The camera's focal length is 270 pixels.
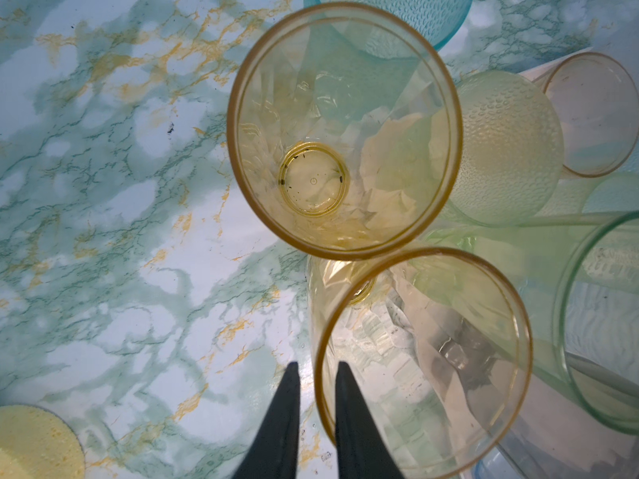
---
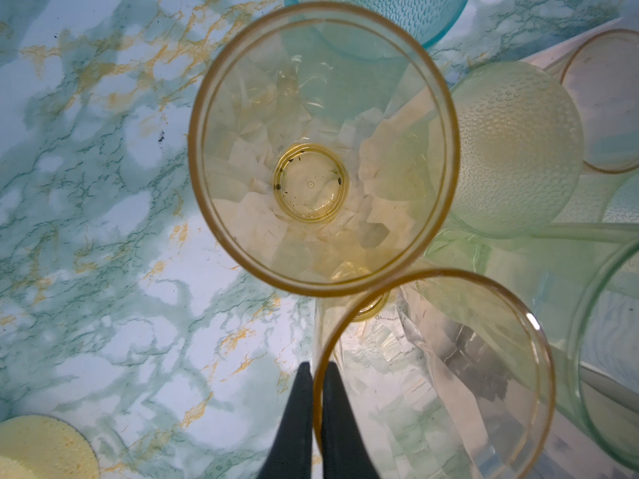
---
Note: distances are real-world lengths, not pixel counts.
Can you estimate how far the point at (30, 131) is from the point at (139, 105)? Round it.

8 cm

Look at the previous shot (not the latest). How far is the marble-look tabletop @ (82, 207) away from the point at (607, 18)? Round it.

51 cm

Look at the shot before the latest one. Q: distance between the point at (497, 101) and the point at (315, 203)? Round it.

14 cm

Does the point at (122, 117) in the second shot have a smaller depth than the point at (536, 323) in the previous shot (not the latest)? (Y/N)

N

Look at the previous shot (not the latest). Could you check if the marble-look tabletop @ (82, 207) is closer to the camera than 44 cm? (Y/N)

Y

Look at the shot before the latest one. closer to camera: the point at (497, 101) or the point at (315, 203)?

The point at (497, 101)

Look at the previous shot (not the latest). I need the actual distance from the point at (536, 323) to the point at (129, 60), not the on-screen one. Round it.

30 cm

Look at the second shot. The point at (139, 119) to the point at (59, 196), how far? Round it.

8 cm

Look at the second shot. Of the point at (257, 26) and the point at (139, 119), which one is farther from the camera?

The point at (139, 119)

